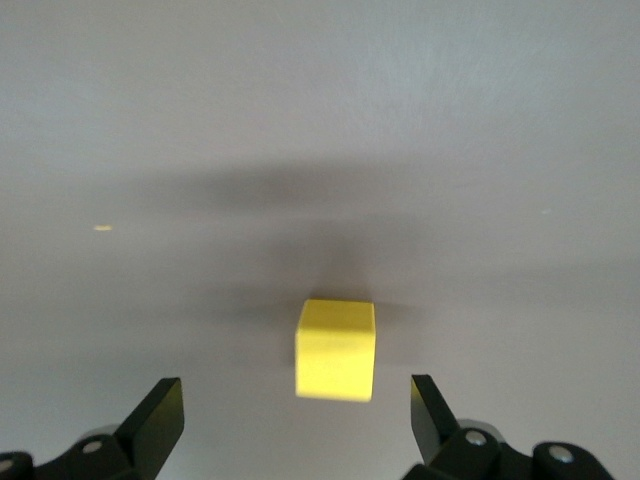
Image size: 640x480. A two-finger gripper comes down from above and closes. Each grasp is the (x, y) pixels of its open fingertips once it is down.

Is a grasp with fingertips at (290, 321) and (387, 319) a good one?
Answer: Yes

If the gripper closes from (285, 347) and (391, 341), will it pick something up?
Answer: Yes

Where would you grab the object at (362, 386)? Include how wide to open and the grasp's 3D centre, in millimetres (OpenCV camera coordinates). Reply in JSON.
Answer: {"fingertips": [[287, 341], [390, 347]], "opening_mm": 70, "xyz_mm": [10, 70, 263]}

